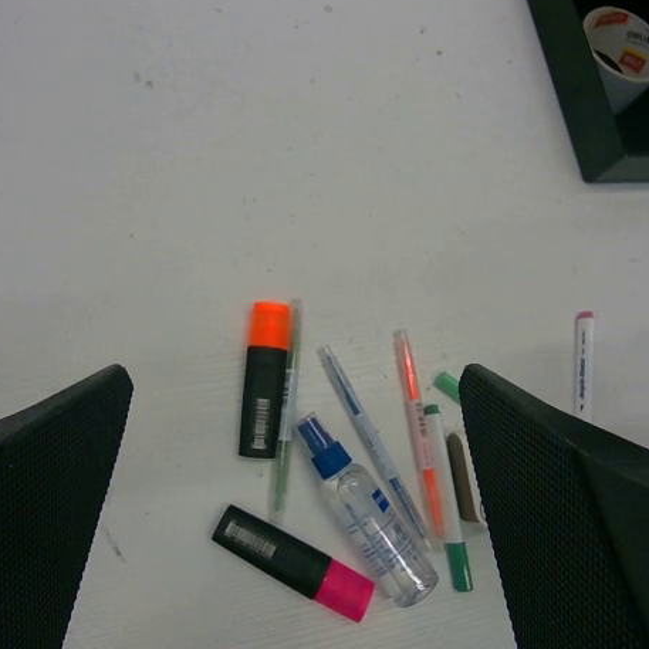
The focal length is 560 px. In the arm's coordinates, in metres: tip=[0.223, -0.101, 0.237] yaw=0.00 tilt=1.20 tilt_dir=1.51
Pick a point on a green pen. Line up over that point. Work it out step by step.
Green pen: at (288, 411)
Spot straight below the gripper: (242, 470)
Offset right in the picture ≈ 0.029 m
Offset up in the picture ≈ 0.038 m
Picture right, in the arm's axes = (cos(yaw), sin(yaw)) = (cos(0.00), sin(0.00)) = (1.000, 0.000)
Picture up, in the arm's axes = (-sin(yaw), cos(yaw)) = (0.000, 1.000)
Move = offset right × picture right + offset up × picture up = 0.029 × (1.000, 0.000) + 0.038 × (0.000, 1.000) = (0.029, 0.038) m
New position = tip + move = (0.223, -0.101) + (0.029, 0.038) = (0.252, -0.063) m
Length of the move = √(0.029² + 0.038²) = 0.048 m
Lined up already (within 0.02 m)? 0.048 ≥ 0.02, so no
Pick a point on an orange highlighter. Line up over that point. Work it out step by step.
Orange highlighter: at (421, 436)
Spot straight below the gripper: (242, 470)
Offset right in the picture ≈ 0.121 m
Offset up in the picture ≈ 0.024 m
Picture right, in the arm's axes = (cos(yaw), sin(yaw)) = (cos(0.00), sin(0.00)) = (1.000, 0.000)
Picture up, in the arm's axes = (-sin(yaw), cos(yaw)) = (0.000, 1.000)
Move = offset right × picture right + offset up × picture up = 0.121 × (1.000, 0.000) + 0.024 × (0.000, 1.000) = (0.121, 0.024) m
New position = tip + move = (0.223, -0.101) + (0.121, 0.024) = (0.344, -0.077) m
Length of the move = √(0.121² + 0.024²) = 0.123 m
Lined up already (within 0.02 m)? 0.123 ≥ 0.02, so no
